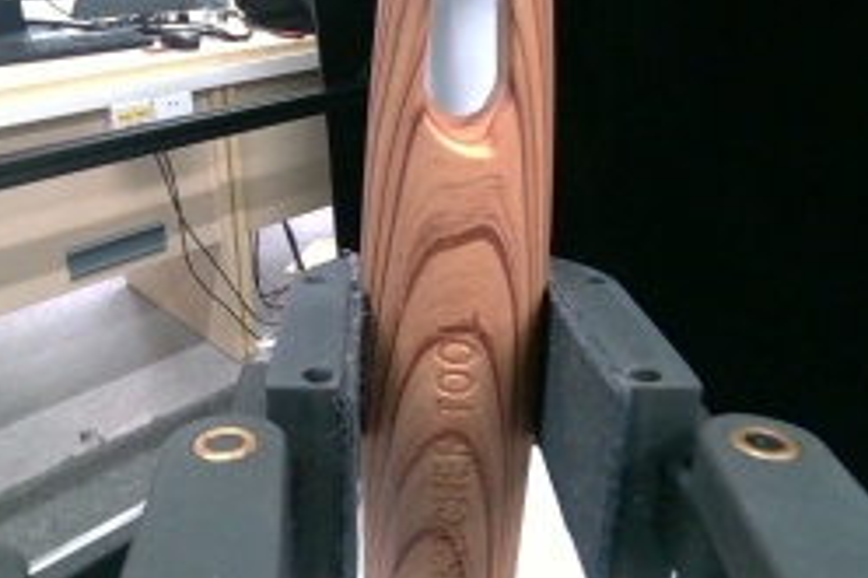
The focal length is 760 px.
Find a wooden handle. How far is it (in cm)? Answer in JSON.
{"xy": [456, 197], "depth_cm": 9.3}
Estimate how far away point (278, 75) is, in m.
1.569
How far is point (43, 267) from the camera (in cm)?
142.7
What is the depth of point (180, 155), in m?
1.539
